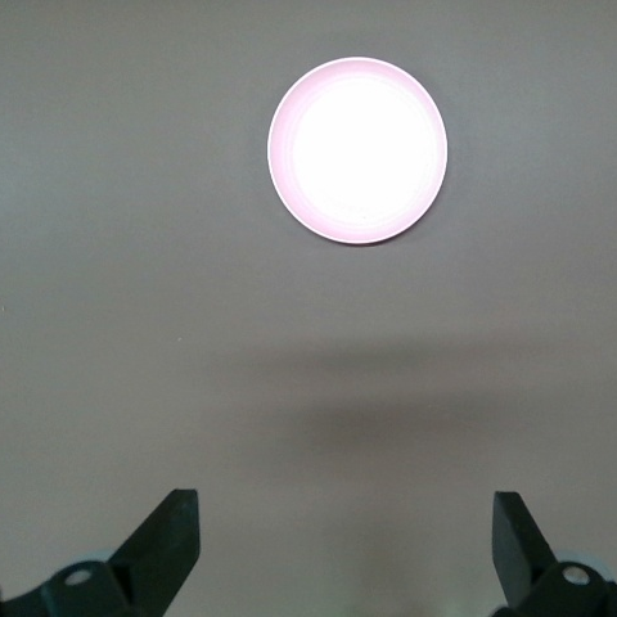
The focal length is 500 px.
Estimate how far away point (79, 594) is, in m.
0.098
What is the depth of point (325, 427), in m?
0.611
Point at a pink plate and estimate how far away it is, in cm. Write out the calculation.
Location: (356, 147)
Edges: (357, 58), (357, 243)
Size in pixels = 243 - 58 = 185 px
Physical size ≈ 19.7 cm
Depth = focal length · physical size / size in pixels = 500 · 19.7 / 185 = 53.2 cm
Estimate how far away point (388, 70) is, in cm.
53.2
